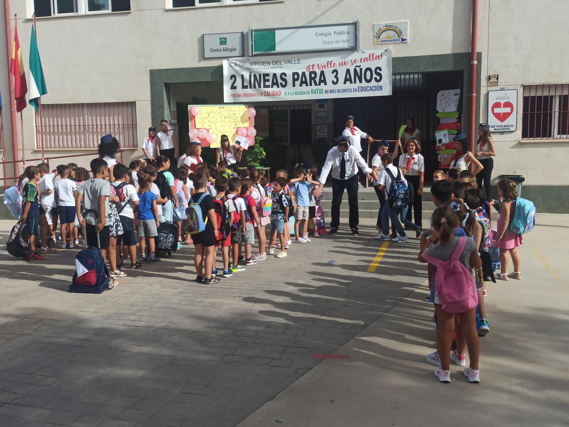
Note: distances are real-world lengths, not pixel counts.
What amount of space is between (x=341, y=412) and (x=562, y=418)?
1.51 m

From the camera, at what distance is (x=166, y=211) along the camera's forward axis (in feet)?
31.3

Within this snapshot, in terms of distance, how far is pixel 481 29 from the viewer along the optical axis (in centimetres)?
1283

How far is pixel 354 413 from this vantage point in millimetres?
3957

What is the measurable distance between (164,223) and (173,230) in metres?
0.22

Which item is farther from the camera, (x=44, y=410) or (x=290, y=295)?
(x=290, y=295)

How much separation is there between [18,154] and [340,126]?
918cm

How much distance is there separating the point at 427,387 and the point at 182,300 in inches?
135

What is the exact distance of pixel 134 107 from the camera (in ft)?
49.5

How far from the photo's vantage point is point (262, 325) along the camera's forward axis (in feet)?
19.2

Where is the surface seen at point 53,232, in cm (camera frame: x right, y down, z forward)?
(-439, 36, 1062)

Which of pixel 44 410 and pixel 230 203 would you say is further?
pixel 230 203

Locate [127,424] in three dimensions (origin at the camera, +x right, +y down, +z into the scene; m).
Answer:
(-1.08, 1.46, 3.88)

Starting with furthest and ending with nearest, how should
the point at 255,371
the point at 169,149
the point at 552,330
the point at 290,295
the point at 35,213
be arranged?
the point at 169,149
the point at 35,213
the point at 290,295
the point at 552,330
the point at 255,371

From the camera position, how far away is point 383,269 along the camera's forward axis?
8250 mm

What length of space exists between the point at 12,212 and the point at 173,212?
2715 mm

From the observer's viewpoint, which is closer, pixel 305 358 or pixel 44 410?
pixel 44 410

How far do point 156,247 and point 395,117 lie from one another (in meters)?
9.42

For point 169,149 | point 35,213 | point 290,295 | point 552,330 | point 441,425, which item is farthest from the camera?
point 169,149

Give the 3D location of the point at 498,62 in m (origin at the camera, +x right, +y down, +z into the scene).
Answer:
(4.88, -3.45, 12.80)

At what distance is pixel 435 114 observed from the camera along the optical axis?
16.1 metres

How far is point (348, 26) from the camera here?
1355cm

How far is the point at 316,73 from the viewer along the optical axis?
14.0 metres
